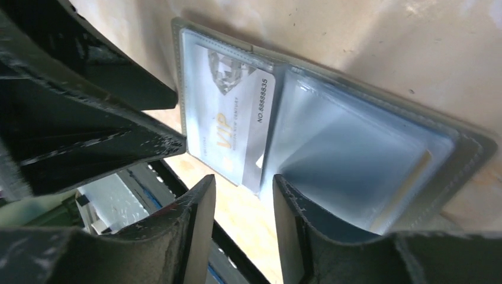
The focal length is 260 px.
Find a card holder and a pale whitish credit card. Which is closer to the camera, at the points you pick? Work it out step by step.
Card holder: at (375, 155), depth ~ 11.0 cm
Pale whitish credit card: at (229, 97), depth ~ 14.2 cm
Depths: 11.0 < 14.2
Closer: card holder
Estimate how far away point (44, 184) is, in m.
0.126
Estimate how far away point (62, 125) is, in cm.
12.1
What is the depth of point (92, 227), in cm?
79.1
